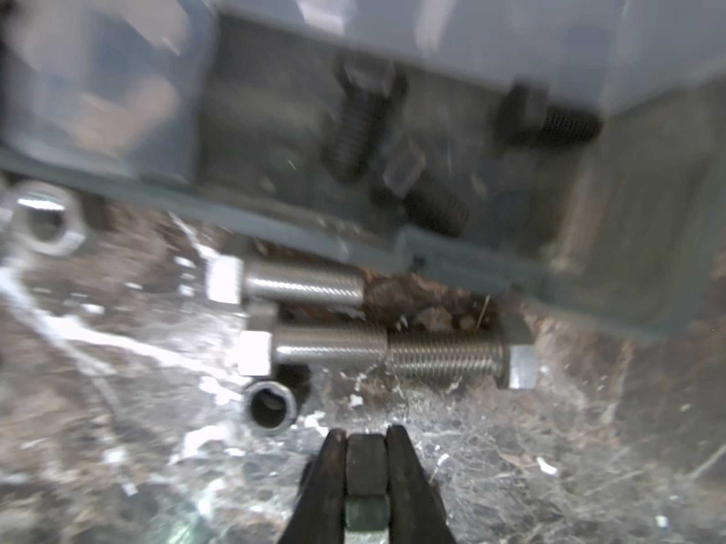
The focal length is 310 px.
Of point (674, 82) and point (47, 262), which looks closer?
point (674, 82)

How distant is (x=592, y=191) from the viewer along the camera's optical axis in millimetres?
109

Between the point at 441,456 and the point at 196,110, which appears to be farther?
the point at 441,456

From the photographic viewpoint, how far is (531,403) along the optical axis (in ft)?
0.41

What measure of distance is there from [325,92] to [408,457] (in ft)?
0.37

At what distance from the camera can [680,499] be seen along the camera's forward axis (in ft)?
0.43

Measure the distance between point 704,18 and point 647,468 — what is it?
153 millimetres

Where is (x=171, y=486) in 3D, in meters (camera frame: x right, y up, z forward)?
(-0.082, -0.086, 0.133)

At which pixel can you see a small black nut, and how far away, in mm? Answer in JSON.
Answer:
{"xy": [366, 463], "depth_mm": 79}

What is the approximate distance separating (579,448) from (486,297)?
0.244ft

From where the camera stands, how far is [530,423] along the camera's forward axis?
127mm

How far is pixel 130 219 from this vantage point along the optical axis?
0.392 ft

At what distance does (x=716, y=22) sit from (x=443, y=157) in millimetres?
68

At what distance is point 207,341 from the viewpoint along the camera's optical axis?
0.411 feet

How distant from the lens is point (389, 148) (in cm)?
11.4

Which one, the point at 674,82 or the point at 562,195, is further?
the point at 562,195

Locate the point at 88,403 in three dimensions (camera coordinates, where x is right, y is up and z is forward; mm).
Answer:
(-114, -51, 129)

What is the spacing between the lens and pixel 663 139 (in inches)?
3.36
